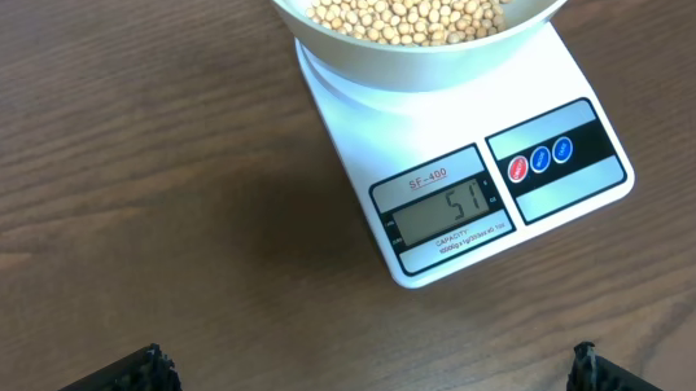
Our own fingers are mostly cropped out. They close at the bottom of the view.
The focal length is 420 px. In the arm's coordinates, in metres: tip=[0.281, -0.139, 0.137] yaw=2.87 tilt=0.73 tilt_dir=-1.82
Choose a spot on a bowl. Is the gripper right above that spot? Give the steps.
Bowl: at (384, 66)
Where the gripper would land: (377, 360)
Gap right in the picture: about 0.003 m
Gap up in the picture: about 0.120 m
Picture right, in the arm's axes = (cos(yaw), sin(yaw)) = (cos(2.87), sin(2.87)) = (-0.963, 0.268)
Picture up, in the arm's axes = (-sin(yaw), cos(yaw)) = (-0.268, -0.963)
Move = gap right * picture right + gap up * picture up = 0.003 * (-0.963, 0.268) + 0.120 * (-0.268, -0.963) = (-0.035, -0.115) m
Target = tip + move = (0.281, -0.139) + (-0.035, -0.115) = (0.246, -0.254) m
Distance to move = sqrt((-0.035)^2 + (-0.115)^2) = 0.120 m
Lined up (within 0.02 m)? 0.120 >= 0.02, so no
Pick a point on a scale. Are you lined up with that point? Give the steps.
Scale: at (484, 159)
Where the gripper would land: (377, 360)
Gap right in the picture: about 0.060 m
Gap up in the picture: about 0.109 m
Picture right, in the arm's axes = (cos(yaw), sin(yaw)) = (cos(2.87), sin(2.87)) = (-0.963, 0.268)
Picture up, in the arm's axes = (-sin(yaw), cos(yaw)) = (-0.268, -0.963)
Move = gap right * picture right + gap up * picture up = 0.060 * (-0.963, 0.268) + 0.109 * (-0.268, -0.963) = (-0.087, -0.089) m
Target = tip + move = (0.281, -0.139) + (-0.087, -0.089) = (0.194, -0.228) m
Distance to move = sqrt((-0.087)^2 + (-0.089)^2) = 0.124 m
Lined up (within 0.02 m)? 0.124 >= 0.02, so no
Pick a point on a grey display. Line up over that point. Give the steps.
Grey display: at (458, 203)
Where the gripper would land: (377, 360)
Gap right in the picture: about 0.044 m
Gap up in the picture: about 0.084 m
Picture right, in the arm's axes = (cos(yaw), sin(yaw)) = (cos(2.87), sin(2.87)) = (-0.963, 0.268)
Picture up, in the arm's axes = (-sin(yaw), cos(yaw)) = (-0.268, -0.963)
Move = gap right * picture right + gap up * picture up = 0.044 * (-0.963, 0.268) + 0.084 * (-0.268, -0.963) = (-0.065, -0.069) m
Target = tip + move = (0.281, -0.139) + (-0.065, -0.069) = (0.216, -0.208) m
Distance to move = sqrt((-0.065)^2 + (-0.069)^2) = 0.095 m
Already lined up (within 0.02 m)? 0.095 >= 0.02, so no
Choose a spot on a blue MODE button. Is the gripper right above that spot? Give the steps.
Blue MODE button: at (561, 150)
Where the gripper would land: (377, 360)
Gap right in the picture: about 0.105 m
Gap up in the picture: about 0.115 m
Picture right, in the arm's axes = (cos(yaw), sin(yaw)) = (cos(2.87), sin(2.87)) = (-0.963, 0.268)
Picture up, in the arm's axes = (-sin(yaw), cos(yaw)) = (-0.268, -0.963)
Move = gap right * picture right + gap up * picture up = 0.105 * (-0.963, 0.268) + 0.115 * (-0.268, -0.963) = (-0.132, -0.083) m
Target = tip + move = (0.281, -0.139) + (-0.132, -0.083) = (0.149, -0.222) m
Distance to move = sqrt((-0.132)^2 + (-0.083)^2) = 0.156 m
Lined up (within 0.02 m)? 0.156 >= 0.02, so no
